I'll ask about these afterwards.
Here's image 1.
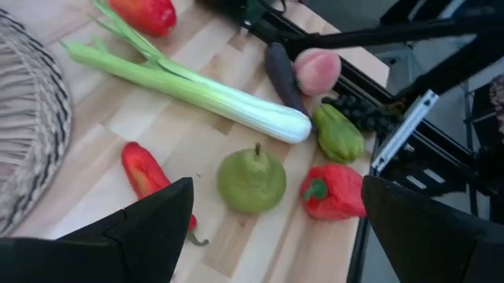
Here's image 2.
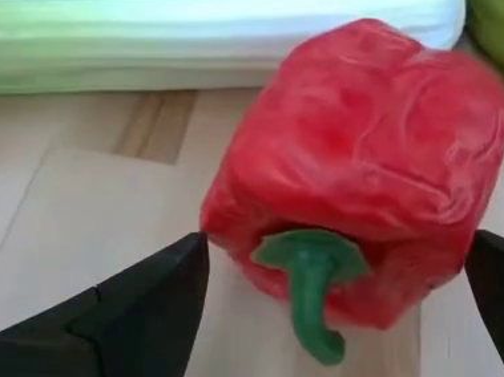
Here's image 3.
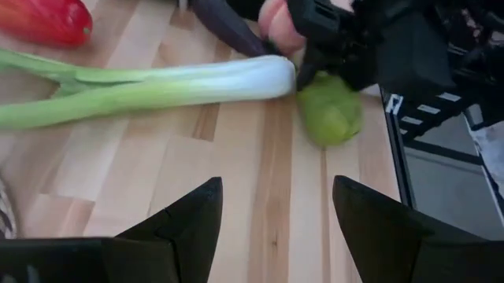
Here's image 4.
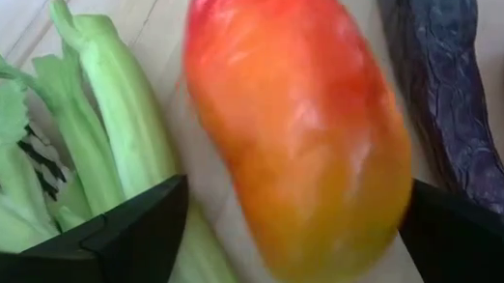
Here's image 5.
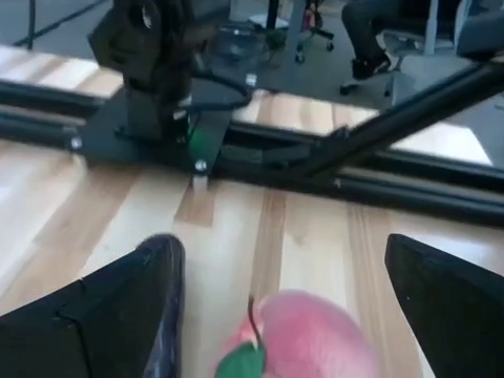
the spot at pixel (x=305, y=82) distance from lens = 2.462 m
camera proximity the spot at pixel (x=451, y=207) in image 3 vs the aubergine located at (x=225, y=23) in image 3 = the aubergine located at (x=225, y=23) in image 3
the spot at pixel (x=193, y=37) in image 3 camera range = 0.335 m
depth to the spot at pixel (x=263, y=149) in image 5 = 0.339 m
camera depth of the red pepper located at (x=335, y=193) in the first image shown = 0.305 m
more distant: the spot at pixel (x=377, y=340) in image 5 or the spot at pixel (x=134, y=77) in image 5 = the spot at pixel (x=134, y=77) in image 5
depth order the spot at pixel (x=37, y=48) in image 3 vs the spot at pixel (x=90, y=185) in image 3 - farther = the spot at pixel (x=37, y=48) in image 3
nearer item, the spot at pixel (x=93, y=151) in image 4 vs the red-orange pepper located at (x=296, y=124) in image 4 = the red-orange pepper located at (x=296, y=124) in image 4
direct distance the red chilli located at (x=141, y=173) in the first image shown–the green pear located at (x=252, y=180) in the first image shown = 0.114 m
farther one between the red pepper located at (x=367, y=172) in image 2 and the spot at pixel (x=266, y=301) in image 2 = the spot at pixel (x=266, y=301) in image 2
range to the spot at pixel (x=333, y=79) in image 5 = 2.539 m
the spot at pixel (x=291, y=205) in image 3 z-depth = 0.265 m
